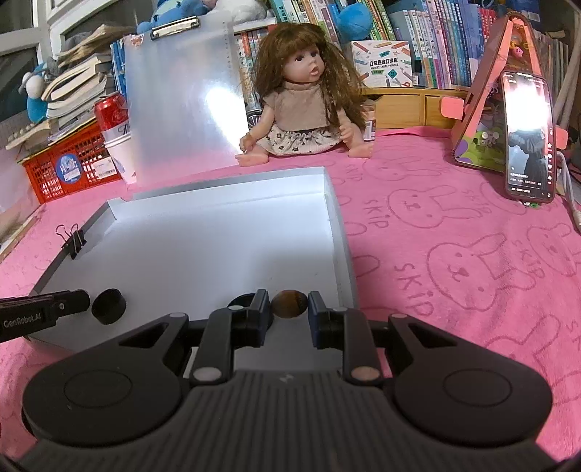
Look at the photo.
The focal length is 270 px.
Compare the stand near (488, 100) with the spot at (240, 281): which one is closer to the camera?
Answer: spot at (240, 281)
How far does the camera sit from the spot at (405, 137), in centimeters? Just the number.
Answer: 45.1
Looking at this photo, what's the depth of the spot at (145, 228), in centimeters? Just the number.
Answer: 29.5
